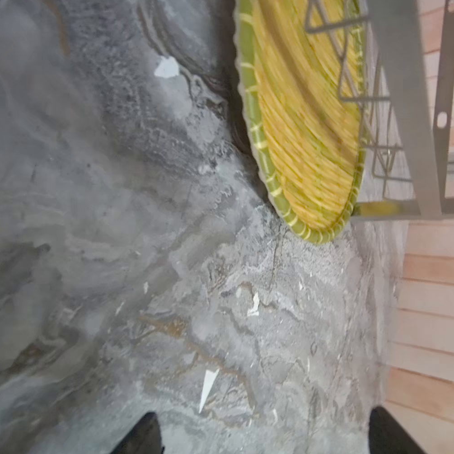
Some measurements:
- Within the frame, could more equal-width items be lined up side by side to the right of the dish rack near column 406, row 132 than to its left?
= no
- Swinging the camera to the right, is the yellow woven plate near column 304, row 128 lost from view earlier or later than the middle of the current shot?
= later
